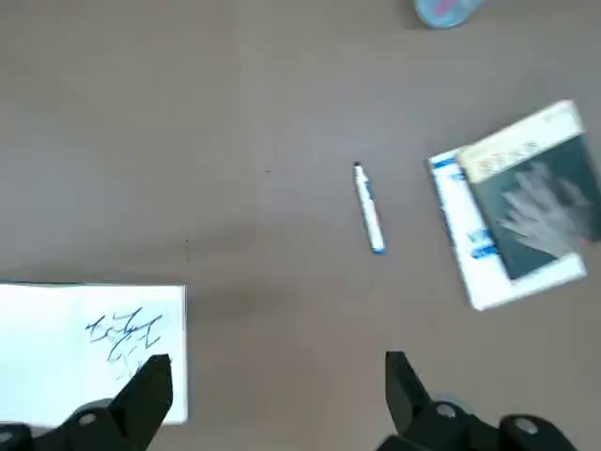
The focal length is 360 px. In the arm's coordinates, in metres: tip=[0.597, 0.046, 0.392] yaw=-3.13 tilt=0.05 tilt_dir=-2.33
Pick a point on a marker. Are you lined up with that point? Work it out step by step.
Marker: pixel (362, 182)
Going straight down, the gripper lands at: (288, 243)
Error right in the picture ≈ 0.107 m
Error up in the picture ≈ 0.087 m
Picture right, in the arm's axes = (cos(yaw), sin(yaw)) = (cos(-3.13), sin(-3.13)) = (-1.000, -0.012)
Picture up, in the arm's axes = (-sin(yaw), cos(yaw)) = (0.012, -1.000)
Move = error right × picture right + error up × picture up = 0.107 × (-1.000, -0.012) + 0.087 × (0.012, -1.000) = (-0.106, -0.088) m
Goal = tip + move = (0.597, 0.046) + (-0.106, -0.088) = (0.491, -0.042) m
Length of the move = √((-0.106)² + (-0.088)²) = 0.138 m
Lined up (within 0.02 m)? 0.138 ≥ 0.02, so no
